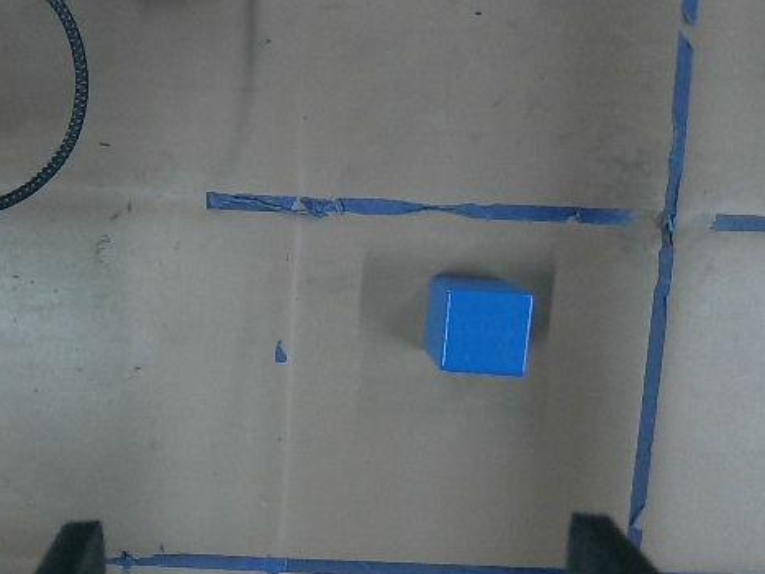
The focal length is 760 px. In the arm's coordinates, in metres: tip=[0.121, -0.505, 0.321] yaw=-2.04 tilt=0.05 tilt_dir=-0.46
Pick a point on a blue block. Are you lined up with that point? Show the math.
Blue block: pixel (477, 333)
Going straight down, the gripper lands at: (296, 321)
Error right in the picture ≈ 0.102 m
Error up in the picture ≈ -0.002 m
Picture right, in the arm's axes = (cos(yaw), sin(yaw)) = (cos(-2.04), sin(-2.04)) = (-0.452, -0.892)
Picture up, in the arm's axes = (-sin(yaw), cos(yaw)) = (0.892, -0.452)
Move = error right × picture right + error up × picture up = 0.102 × (-0.452, -0.892) + (-0.002) × (0.892, -0.452) = (-0.048, -0.090) m
Goal = tip + move = (0.121, -0.505) + (-0.048, -0.090) = (0.073, -0.595) m
Length of the move = √((-0.048)² + (-0.090)²) = 0.102 m
Lined up (within 0.02 m)? 0.102 ≥ 0.02, so no
